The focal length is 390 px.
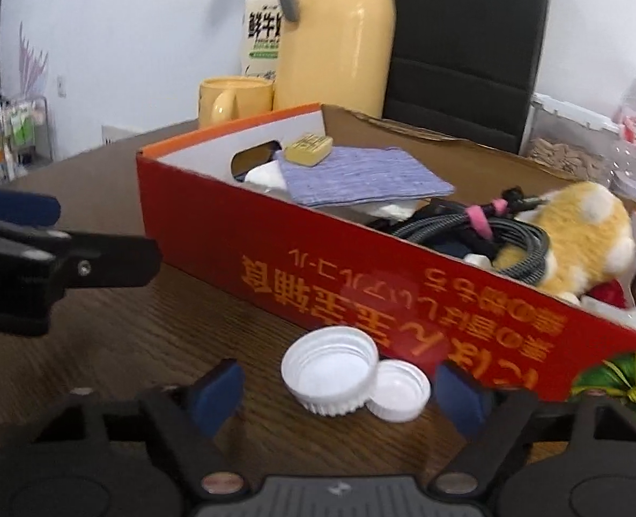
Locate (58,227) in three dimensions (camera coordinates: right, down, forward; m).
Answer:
(-0.215, -0.028, 0.279)

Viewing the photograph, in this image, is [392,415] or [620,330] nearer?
[620,330]

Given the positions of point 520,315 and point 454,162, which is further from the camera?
point 454,162

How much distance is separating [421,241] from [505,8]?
0.39 m

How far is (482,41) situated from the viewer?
1.378 feet

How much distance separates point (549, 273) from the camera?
0.18 m

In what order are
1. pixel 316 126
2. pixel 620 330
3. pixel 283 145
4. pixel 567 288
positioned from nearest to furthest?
pixel 620 330 < pixel 567 288 < pixel 283 145 < pixel 316 126

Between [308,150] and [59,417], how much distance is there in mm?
220

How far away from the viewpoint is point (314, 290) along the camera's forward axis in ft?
0.61

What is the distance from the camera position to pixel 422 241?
0.21 meters

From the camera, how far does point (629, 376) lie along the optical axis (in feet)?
0.40

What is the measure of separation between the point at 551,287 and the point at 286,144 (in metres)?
0.25

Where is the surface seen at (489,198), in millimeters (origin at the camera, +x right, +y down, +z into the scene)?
(156, -56, 339)

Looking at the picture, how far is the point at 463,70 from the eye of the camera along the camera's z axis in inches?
17.84

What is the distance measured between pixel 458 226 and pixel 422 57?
0.37 meters

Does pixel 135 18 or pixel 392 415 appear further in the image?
pixel 135 18

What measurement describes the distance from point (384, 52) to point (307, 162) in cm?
25.9

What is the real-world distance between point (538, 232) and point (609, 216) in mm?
48

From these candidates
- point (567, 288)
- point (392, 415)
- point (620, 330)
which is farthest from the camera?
point (567, 288)

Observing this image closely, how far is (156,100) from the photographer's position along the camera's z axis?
3.178 feet

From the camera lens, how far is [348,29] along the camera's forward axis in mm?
390

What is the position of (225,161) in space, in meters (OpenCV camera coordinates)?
(-0.068, -0.071, 0.281)

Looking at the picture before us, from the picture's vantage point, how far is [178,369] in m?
0.18
